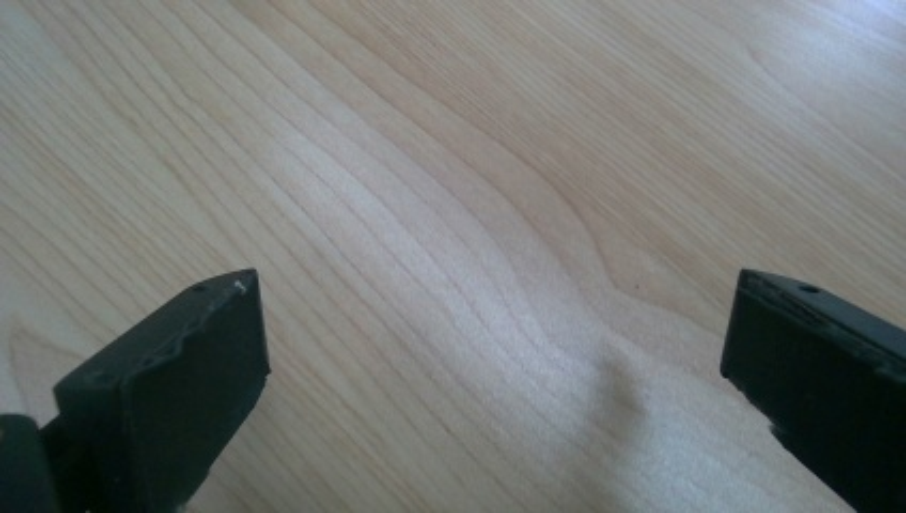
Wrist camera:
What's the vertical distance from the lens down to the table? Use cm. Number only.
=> 12.3
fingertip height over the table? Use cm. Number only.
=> 1.7
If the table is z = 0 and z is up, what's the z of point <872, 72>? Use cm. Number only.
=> 0.0
